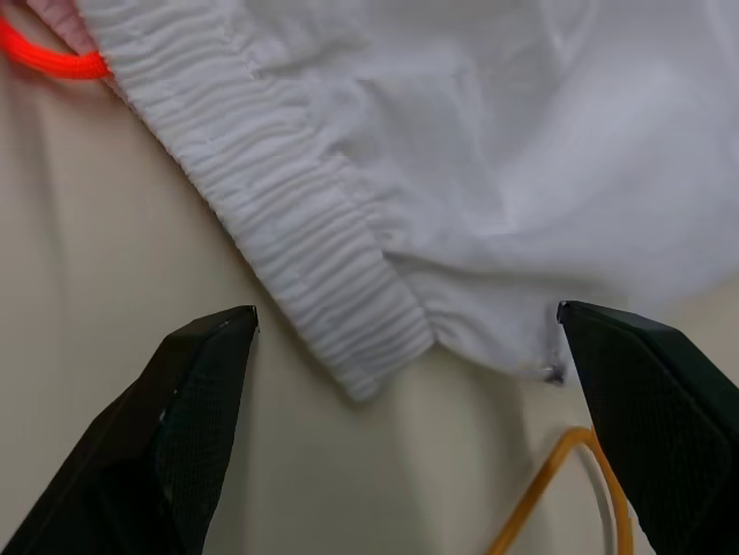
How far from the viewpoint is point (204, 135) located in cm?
8.7

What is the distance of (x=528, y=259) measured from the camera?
0.101 m

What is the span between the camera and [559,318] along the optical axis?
0.306ft

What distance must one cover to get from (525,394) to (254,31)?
10.9 centimetres

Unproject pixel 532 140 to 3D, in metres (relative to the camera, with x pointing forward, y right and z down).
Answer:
(0.115, 0.042, -0.034)

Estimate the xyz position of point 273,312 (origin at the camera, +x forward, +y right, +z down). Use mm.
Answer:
(99, -20, 8)

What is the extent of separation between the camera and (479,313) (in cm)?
10.1

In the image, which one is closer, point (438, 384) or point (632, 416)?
point (632, 416)

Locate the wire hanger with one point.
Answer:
(535, 490)

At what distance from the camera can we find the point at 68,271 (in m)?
0.088

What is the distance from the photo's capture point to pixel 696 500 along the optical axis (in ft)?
0.199

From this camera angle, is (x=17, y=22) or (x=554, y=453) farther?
(x=554, y=453)

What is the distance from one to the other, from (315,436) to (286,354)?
20 mm

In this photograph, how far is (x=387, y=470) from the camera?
0.352ft

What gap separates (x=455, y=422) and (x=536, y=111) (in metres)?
0.082

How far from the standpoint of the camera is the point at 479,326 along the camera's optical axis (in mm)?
101
